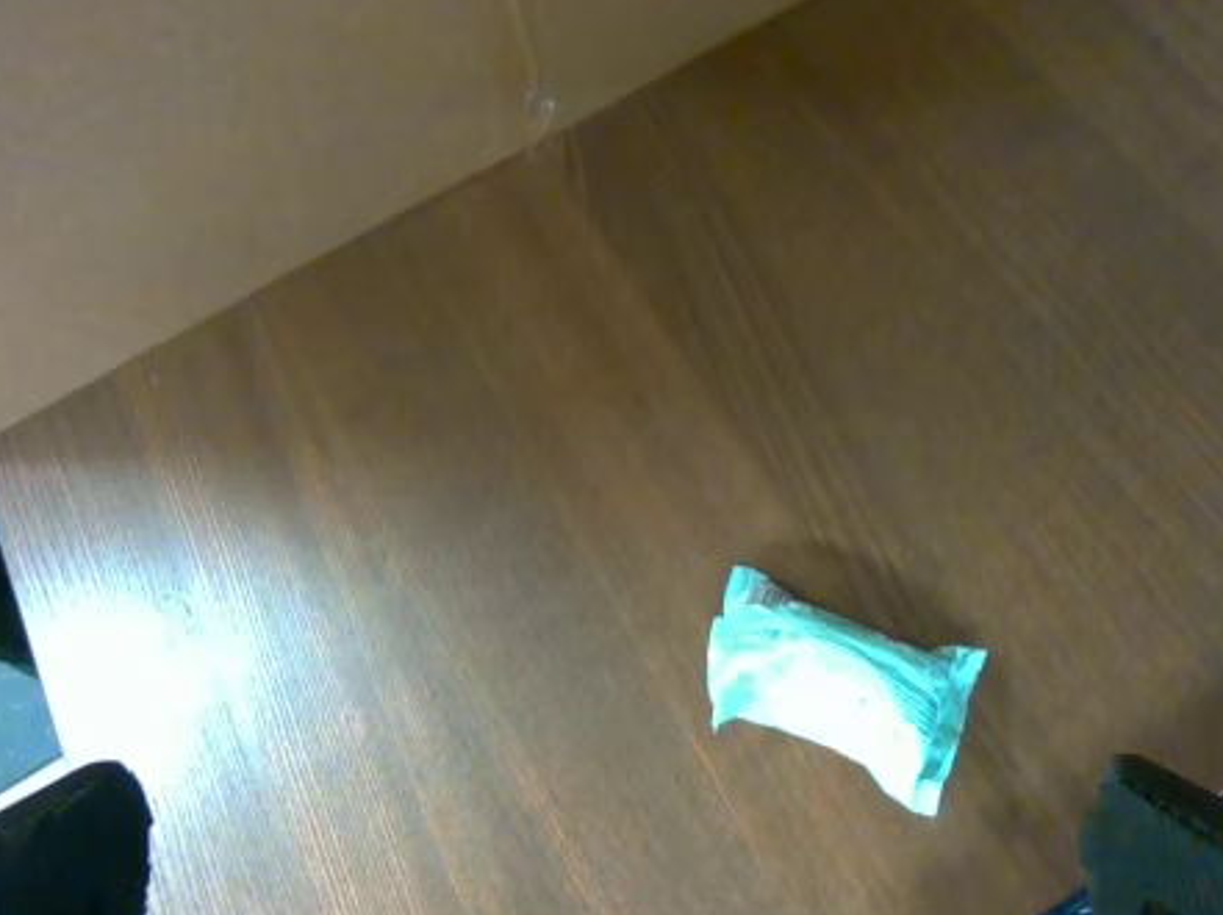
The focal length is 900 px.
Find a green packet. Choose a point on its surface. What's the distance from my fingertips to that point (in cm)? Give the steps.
Where the fingertips would meet: pixel (642, 811), depth ≈ 9.5 cm
Green packet: pixel (811, 675), depth ≈ 38.9 cm
Ahead = object depth - fingertip depth = 38.9 - 9.5 = 29.4 cm
Right of the fingertips ≈ 7.0 cm
Down from the fingertips ≈ 4.5 cm
Straight-line distance = √(ahead² + right² + down²) = √(29.4² + 7.0² + 4.5²) = 30.6 cm
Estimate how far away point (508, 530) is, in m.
0.469
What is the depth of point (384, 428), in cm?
49.8
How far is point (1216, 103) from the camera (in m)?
0.512
